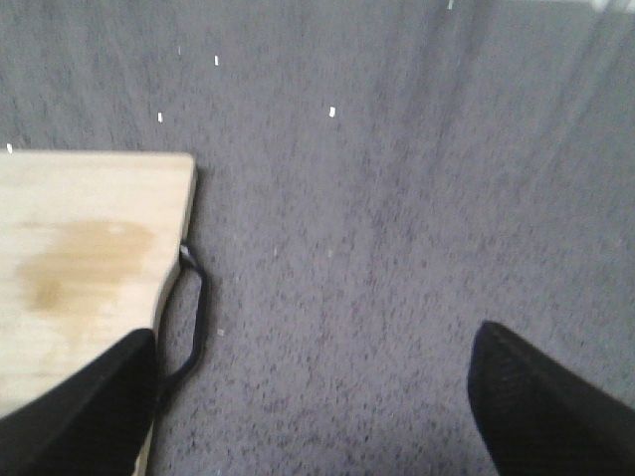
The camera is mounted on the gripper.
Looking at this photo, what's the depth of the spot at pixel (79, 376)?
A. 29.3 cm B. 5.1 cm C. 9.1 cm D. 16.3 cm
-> C. 9.1 cm
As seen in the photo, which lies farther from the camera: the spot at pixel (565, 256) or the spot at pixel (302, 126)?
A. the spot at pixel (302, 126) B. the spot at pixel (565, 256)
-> A. the spot at pixel (302, 126)
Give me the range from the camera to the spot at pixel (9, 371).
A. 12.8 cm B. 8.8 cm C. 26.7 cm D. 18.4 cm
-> C. 26.7 cm
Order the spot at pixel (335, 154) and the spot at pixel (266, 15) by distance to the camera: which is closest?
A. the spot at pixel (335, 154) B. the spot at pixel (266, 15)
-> A. the spot at pixel (335, 154)
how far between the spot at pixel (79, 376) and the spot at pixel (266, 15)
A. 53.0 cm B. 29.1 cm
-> A. 53.0 cm
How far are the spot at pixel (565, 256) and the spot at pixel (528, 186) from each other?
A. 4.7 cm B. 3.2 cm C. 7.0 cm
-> C. 7.0 cm
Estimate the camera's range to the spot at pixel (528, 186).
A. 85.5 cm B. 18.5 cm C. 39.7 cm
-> C. 39.7 cm
